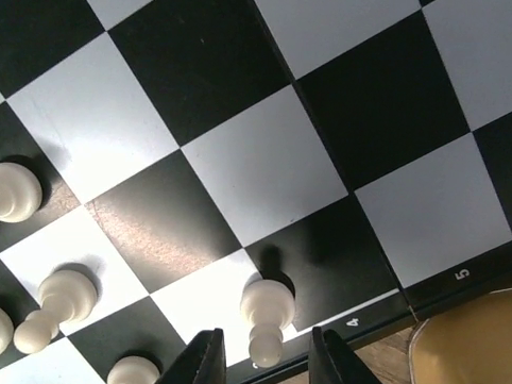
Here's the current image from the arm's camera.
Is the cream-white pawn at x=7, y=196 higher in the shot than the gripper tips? yes
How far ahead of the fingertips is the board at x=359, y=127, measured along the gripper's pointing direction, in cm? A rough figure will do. 3 cm
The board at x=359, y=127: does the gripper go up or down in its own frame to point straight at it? up
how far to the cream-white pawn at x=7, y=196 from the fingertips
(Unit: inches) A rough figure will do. 3 in
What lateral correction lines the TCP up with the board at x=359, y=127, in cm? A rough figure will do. 2 cm to the right
